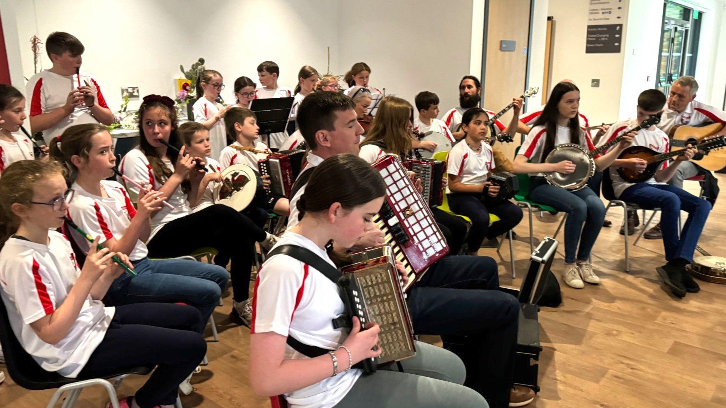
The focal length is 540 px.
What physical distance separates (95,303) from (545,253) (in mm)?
1809

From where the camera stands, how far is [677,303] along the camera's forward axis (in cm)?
335

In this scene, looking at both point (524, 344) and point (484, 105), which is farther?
point (484, 105)

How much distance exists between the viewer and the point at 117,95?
5.24 meters

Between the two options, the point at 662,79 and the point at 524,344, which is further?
the point at 662,79

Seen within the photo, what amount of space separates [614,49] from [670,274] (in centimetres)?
587

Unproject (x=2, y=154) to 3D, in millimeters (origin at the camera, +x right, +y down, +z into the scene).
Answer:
(-1889, -258, 2887)

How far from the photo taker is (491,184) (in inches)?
139

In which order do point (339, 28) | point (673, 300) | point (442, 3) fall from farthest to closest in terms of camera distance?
point (339, 28) → point (442, 3) → point (673, 300)

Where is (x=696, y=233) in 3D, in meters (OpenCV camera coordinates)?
(2.29, 0.20, 3.66)

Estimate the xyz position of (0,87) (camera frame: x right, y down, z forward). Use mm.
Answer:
(-1899, -611, 2881)

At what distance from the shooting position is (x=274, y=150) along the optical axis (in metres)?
4.71

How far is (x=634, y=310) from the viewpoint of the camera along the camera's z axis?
3.25 metres

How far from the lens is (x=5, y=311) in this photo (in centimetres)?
163

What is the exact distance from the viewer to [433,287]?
223 cm

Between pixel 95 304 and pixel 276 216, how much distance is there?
1.75 metres

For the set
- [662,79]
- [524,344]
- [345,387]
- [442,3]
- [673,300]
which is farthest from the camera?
[662,79]

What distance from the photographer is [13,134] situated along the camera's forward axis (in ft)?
10.1

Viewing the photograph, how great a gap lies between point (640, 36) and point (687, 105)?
16.0ft

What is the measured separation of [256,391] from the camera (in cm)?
125

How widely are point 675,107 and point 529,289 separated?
2957 millimetres

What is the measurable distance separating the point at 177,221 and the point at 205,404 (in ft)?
3.01

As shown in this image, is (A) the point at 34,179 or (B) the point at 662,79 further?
(B) the point at 662,79
